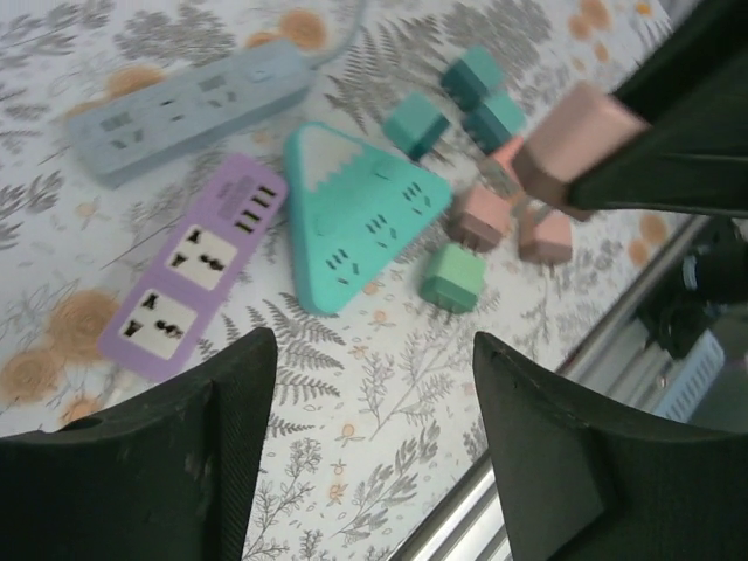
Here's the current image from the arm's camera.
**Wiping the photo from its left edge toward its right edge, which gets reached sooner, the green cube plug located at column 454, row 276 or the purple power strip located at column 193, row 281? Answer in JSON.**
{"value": "the purple power strip"}

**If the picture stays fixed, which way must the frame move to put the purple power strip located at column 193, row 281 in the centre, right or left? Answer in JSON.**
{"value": "left"}

